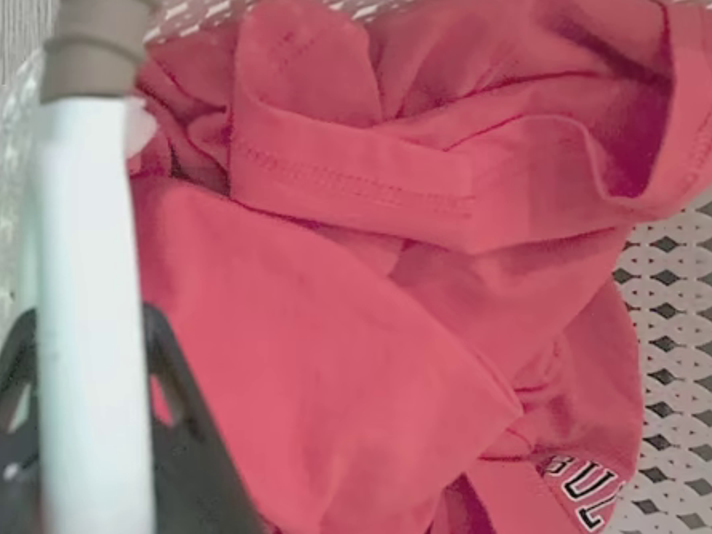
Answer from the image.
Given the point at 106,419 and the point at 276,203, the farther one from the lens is the point at 276,203.
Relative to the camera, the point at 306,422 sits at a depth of 197 mm.
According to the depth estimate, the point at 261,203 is 194 mm from the camera.
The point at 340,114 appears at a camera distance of 204 mm.
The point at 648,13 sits 219 mm from the camera.
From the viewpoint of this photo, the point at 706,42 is 223 mm away.
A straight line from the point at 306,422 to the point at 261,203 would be 55 mm long.
